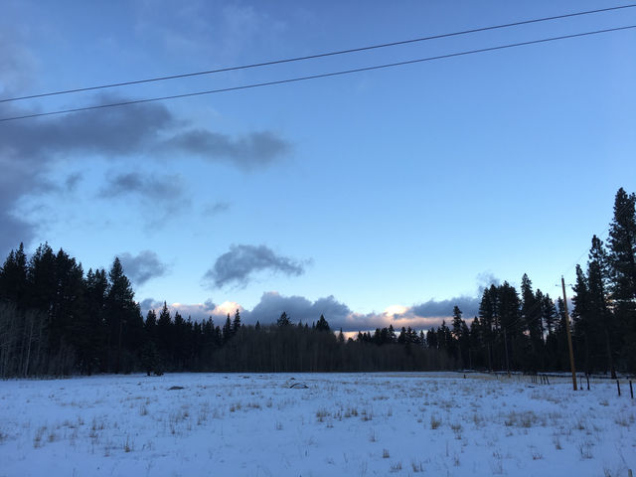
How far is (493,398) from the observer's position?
26.0 m

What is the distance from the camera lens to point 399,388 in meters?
35.2

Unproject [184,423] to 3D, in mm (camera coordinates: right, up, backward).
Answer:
(-5240, -7266, -16141)

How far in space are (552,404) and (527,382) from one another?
1077 inches

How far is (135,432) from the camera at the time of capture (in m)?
14.4

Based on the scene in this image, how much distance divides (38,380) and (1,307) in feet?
41.8

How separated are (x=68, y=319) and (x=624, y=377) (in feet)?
298

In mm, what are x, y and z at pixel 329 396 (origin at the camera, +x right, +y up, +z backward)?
(742, -10229, -26734)

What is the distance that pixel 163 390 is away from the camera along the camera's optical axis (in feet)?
107

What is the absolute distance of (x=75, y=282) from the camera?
73.4 meters

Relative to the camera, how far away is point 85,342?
232ft

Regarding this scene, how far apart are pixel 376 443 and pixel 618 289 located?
46702 mm

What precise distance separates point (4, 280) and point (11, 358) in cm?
1509

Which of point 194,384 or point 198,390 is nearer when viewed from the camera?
point 198,390

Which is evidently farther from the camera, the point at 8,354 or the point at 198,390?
the point at 8,354

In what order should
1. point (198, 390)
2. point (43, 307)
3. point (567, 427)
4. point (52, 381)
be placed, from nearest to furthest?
point (567, 427), point (198, 390), point (52, 381), point (43, 307)

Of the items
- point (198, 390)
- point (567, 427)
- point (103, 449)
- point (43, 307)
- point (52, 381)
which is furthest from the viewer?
point (43, 307)

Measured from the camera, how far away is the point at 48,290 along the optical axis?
7144 centimetres

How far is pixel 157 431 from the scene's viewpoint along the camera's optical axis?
14617mm

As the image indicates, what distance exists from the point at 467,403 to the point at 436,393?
7.27 meters

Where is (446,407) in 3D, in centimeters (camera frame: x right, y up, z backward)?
(661, -870, -2114)

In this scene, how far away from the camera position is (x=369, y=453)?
11.6 metres

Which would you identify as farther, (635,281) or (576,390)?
(635,281)
